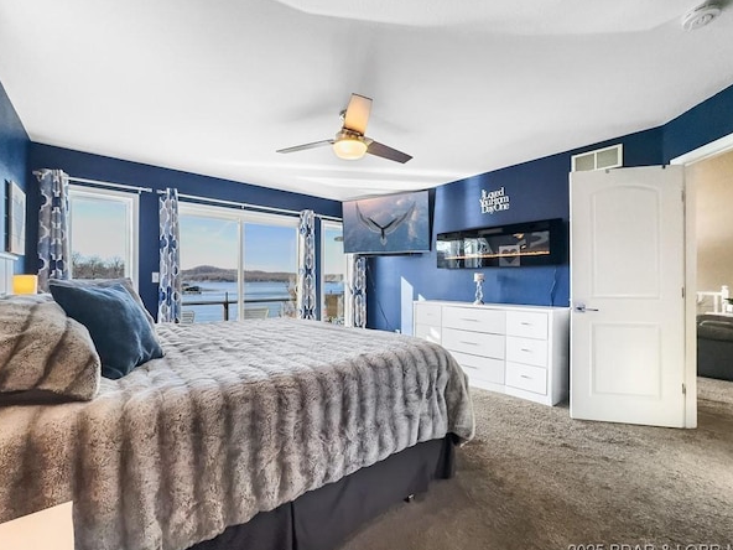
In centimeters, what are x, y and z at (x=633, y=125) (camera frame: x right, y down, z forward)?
(241, -135, 308)

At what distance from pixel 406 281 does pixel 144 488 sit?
4.91 metres

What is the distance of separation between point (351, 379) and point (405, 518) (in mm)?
803

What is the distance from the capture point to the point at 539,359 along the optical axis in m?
3.40

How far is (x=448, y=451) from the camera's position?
2.03 metres

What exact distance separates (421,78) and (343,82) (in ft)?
1.77

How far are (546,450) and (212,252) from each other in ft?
14.9

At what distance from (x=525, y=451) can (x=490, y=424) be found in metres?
0.50

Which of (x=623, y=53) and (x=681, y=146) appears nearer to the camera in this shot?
(x=623, y=53)

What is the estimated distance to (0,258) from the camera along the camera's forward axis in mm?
2356

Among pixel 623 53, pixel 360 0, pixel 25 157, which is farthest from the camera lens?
pixel 25 157

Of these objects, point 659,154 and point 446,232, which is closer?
point 659,154

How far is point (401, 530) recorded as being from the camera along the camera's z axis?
1644 millimetres

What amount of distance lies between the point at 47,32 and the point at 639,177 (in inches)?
164

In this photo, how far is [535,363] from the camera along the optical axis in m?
3.43

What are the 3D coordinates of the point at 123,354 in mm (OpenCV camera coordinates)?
(-1036, 339, 1470)

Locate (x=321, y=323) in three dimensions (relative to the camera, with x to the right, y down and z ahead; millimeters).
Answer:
(-385, 415, 2936)

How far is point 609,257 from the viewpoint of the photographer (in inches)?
114

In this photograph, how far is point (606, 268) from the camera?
2.91 metres

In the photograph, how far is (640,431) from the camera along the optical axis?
8.86ft

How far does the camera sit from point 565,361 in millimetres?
3440

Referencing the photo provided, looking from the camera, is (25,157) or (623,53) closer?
(623,53)

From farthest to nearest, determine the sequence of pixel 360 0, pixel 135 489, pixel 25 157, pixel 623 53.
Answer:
pixel 25 157 → pixel 623 53 → pixel 360 0 → pixel 135 489
